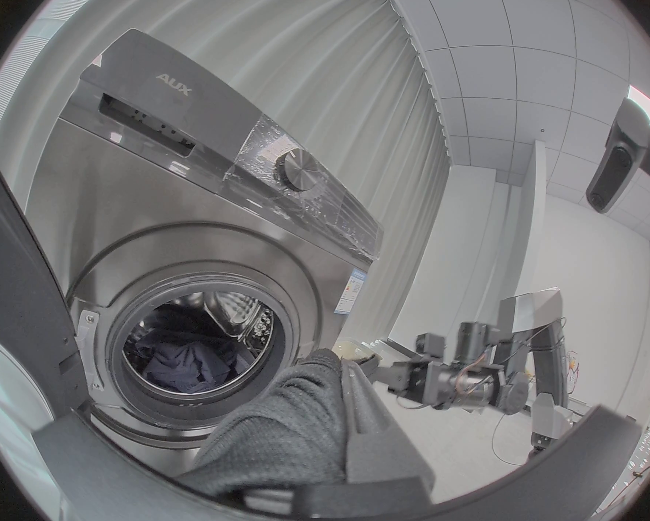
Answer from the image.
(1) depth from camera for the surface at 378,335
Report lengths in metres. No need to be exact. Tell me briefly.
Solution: Looks like 2.1 metres.
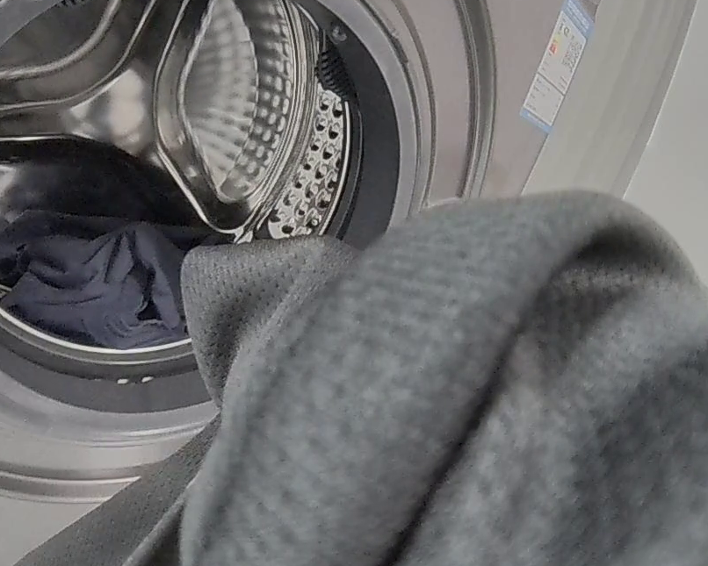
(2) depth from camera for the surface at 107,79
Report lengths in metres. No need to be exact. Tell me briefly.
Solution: Looks like 0.4 metres.
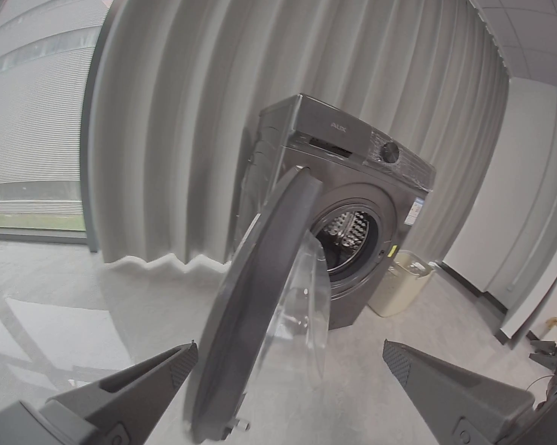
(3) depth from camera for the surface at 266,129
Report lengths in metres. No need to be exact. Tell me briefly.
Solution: Looks like 0.6 metres.
